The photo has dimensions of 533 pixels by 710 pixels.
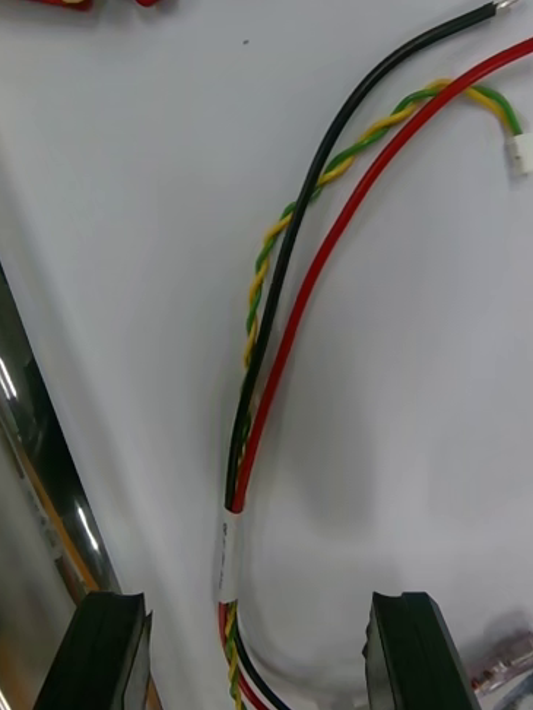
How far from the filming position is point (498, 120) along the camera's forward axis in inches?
3.41

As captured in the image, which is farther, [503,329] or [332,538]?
[332,538]

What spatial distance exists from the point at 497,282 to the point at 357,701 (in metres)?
0.104

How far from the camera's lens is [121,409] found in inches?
4.47

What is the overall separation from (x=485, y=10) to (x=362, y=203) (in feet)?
0.105

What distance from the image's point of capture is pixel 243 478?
11.4 cm

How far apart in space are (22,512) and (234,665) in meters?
0.058

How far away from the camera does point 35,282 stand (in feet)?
0.345

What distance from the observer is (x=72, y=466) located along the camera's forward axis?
0.398 ft

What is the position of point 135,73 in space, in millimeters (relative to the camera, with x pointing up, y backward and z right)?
(45, -89, -21)

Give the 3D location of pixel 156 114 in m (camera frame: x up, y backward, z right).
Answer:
(0.039, -0.091, -0.018)

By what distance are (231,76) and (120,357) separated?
0.054 metres

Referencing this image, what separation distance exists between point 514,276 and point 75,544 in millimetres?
101

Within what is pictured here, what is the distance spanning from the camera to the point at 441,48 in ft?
0.274

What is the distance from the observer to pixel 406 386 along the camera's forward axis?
4.15 inches

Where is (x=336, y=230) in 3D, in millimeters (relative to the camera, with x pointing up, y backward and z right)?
(21, -94, 11)

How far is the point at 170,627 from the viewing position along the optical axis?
13.5 centimetres

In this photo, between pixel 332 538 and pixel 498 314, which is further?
pixel 332 538

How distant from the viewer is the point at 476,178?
0.296 ft

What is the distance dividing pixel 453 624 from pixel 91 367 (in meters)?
0.094
